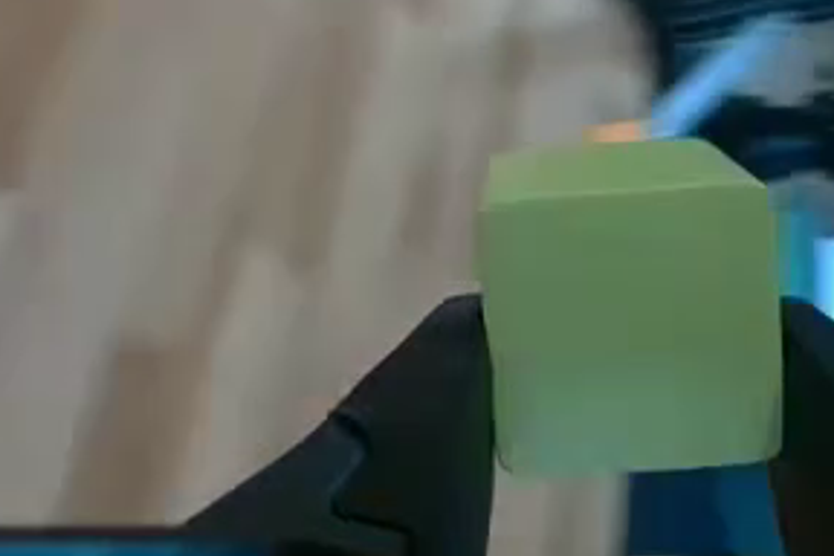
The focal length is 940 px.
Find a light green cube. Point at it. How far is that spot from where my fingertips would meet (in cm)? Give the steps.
Where the fingertips would meet: pixel (629, 349), depth ≈ 11.0 cm
Light green cube: pixel (629, 308), depth ≈ 9.1 cm
Ahead = object depth - fingertip depth = 9.1 - 11.0 = -1.9 cm
Right of the fingertips ≈ -0.2 cm
Down from the fingertips ≈ -0.7 cm
Distance = sqrt(ahead^2 + right^2 + down^2) = sqrt((-1.9)^2 + (-0.2)^2 + (-0.7)^2) = 2.0 cm
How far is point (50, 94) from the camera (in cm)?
26.6
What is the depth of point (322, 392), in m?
0.355
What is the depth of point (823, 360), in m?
0.088
